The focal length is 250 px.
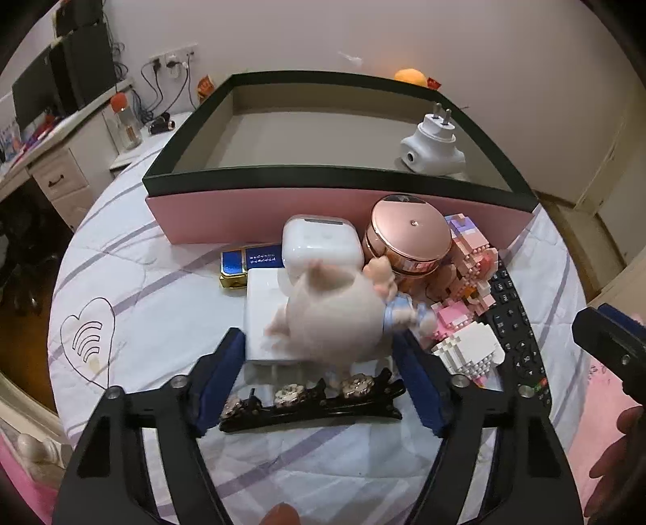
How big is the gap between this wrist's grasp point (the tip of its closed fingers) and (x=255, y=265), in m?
0.05

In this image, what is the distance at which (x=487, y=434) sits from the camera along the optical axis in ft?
0.32

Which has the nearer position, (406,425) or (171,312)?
(406,425)

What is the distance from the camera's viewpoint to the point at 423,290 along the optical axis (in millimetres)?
151

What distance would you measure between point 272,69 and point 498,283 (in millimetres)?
1150

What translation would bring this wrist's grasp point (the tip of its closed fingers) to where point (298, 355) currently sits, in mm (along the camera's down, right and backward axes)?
(5, -8, 23)

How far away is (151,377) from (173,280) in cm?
6.5

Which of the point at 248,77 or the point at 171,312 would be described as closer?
the point at 171,312

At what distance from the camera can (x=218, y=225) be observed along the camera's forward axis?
151 millimetres

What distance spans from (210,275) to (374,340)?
0.359 ft

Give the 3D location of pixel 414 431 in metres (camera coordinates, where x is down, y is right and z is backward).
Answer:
(0.088, 0.052, -0.104)

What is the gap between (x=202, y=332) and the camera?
0.13 m

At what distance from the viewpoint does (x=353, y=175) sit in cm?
12.7

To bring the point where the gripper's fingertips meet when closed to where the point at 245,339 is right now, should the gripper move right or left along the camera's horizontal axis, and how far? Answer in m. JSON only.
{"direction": "left", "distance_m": 0.033}

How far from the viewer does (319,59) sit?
0.80 meters

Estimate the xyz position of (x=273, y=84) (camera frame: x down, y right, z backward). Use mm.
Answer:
(-236, -56, -257)

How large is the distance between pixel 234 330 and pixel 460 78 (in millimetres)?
1433

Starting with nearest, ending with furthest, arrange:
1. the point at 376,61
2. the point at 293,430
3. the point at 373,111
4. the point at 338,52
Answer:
1. the point at 293,430
2. the point at 373,111
3. the point at 338,52
4. the point at 376,61

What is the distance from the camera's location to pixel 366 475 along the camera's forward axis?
0.296ft

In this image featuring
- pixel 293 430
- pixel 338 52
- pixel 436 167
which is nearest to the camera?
pixel 293 430

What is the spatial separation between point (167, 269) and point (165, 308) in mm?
30

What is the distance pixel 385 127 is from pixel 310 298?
0.895ft

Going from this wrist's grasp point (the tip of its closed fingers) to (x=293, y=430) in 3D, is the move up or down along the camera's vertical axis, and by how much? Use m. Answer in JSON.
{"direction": "down", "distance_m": 0.047}

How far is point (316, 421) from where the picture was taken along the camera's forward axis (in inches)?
4.22

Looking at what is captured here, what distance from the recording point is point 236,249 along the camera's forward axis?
162 mm

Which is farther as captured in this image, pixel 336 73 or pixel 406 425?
pixel 336 73

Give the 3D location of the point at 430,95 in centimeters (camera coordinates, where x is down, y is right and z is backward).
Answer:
(-24.1, 16.0, -26.3)
